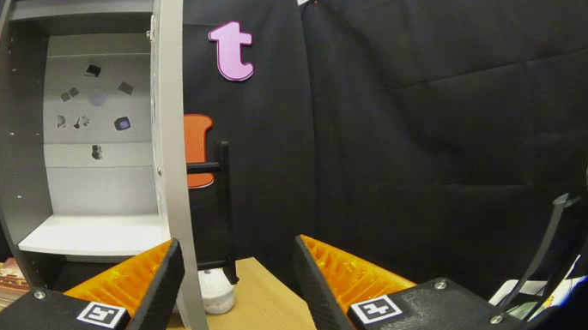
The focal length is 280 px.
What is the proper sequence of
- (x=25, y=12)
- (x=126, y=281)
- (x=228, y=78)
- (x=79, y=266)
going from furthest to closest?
(x=228, y=78) → (x=79, y=266) → (x=25, y=12) → (x=126, y=281)

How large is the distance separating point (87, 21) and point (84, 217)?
0.490 metres

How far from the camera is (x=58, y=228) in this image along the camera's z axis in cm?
40.6

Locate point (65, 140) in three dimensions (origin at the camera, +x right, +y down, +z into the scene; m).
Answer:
(-0.512, -0.040, 0.466)

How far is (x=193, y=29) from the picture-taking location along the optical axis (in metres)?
0.663

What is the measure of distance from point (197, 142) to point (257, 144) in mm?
184

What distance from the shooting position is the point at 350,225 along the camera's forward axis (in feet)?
2.974

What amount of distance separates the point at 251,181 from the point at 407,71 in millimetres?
592

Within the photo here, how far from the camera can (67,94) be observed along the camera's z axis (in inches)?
17.77

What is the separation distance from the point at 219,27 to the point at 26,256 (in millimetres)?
852

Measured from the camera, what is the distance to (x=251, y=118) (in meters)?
0.802

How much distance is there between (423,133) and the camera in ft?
2.328

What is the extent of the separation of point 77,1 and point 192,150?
52.2cm

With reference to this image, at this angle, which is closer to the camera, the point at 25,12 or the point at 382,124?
the point at 25,12

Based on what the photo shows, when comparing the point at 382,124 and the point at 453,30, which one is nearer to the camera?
the point at 453,30

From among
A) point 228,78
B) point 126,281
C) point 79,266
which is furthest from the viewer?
point 228,78

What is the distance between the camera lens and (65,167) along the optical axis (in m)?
0.471

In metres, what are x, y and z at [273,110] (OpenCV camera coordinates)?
(-0.062, -0.193, 0.838)

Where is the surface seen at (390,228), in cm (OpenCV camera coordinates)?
(30.8, 23.1, 80.8)

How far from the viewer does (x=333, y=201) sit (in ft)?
3.090

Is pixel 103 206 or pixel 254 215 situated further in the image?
pixel 254 215

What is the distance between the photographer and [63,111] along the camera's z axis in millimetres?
453

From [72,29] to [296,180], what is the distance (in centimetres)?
80.8
